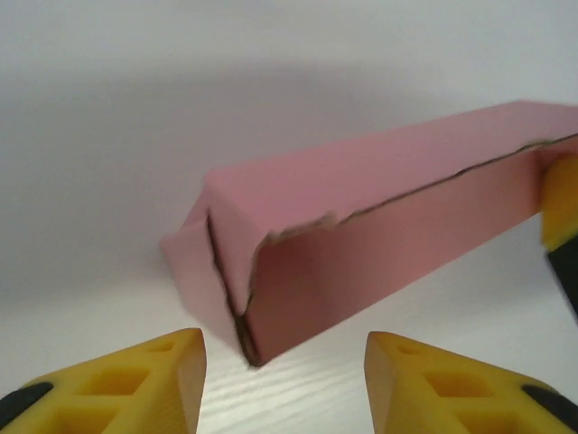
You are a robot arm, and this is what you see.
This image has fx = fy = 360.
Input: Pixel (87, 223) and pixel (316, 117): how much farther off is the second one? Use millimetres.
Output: about 59 mm
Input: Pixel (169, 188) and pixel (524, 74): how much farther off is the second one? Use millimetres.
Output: about 143 mm
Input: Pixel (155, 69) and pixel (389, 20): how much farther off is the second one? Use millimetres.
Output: about 74 mm
